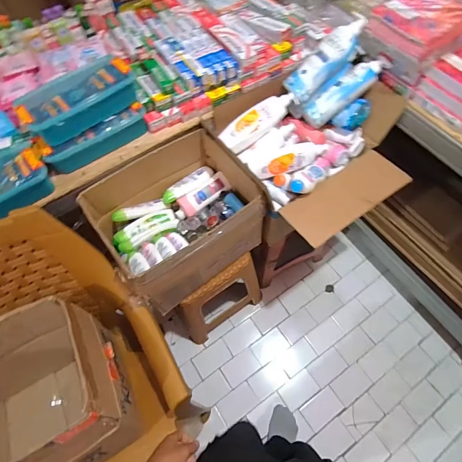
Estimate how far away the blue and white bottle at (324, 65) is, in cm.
87.2
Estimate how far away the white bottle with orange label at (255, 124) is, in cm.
88.0
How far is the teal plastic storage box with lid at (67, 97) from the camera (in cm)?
74.8
